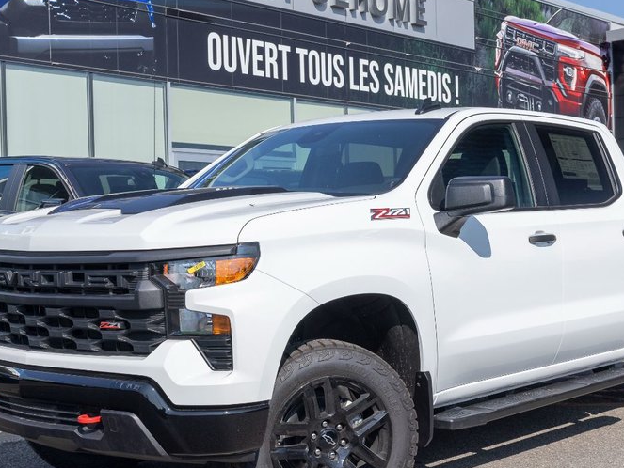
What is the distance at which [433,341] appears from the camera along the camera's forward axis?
4.87m

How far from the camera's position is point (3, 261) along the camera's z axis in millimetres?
4652

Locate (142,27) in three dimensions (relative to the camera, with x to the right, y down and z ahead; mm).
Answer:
(-3554, -4342, 22786)

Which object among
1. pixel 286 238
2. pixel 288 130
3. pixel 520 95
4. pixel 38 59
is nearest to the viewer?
pixel 286 238

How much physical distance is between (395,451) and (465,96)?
28.0 m

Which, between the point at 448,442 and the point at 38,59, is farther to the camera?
the point at 38,59

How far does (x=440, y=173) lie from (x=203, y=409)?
6.01ft

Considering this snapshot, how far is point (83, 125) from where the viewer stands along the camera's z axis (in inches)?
868

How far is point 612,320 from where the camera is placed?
6006 millimetres

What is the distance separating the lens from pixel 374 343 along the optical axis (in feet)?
16.2

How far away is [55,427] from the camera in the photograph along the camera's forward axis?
4.32 m

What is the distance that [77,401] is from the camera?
425 cm

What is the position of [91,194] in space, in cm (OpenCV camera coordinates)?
(-190, -34, 933)

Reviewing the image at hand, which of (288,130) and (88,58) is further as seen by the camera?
(88,58)

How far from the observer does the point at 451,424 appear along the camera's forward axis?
4.83 metres

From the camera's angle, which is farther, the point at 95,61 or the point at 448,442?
the point at 95,61

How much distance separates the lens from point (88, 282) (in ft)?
14.1

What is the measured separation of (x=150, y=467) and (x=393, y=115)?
231cm

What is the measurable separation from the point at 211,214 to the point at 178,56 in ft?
64.6

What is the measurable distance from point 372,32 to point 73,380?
2490cm

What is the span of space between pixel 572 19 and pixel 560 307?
3333 cm

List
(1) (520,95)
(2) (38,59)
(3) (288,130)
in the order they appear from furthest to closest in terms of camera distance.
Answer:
(1) (520,95), (2) (38,59), (3) (288,130)

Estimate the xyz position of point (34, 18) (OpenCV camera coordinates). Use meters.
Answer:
(-5.31, -4.14, 20.88)
